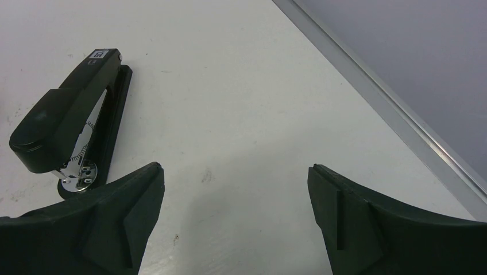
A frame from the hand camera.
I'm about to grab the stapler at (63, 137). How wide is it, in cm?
It's about 6.7 centimeters across.
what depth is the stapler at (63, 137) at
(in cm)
I'd say 16.7 centimeters.
